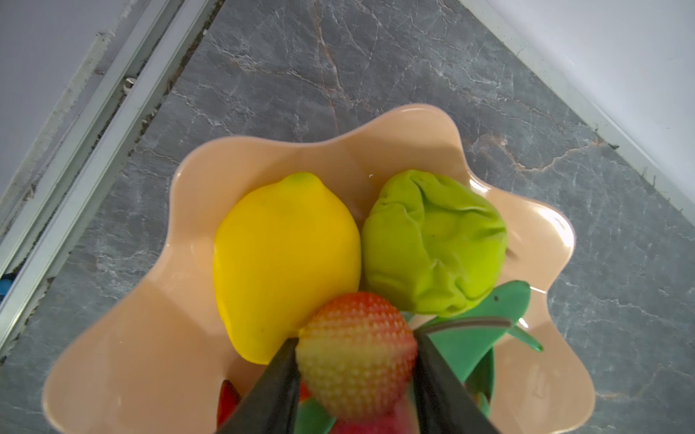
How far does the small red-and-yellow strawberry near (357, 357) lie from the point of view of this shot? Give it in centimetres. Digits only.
7.3
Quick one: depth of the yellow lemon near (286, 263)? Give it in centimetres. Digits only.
8.5
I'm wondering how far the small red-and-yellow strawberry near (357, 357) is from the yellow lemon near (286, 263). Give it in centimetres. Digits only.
3.6
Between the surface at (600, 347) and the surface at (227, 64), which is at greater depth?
surface at (600, 347)
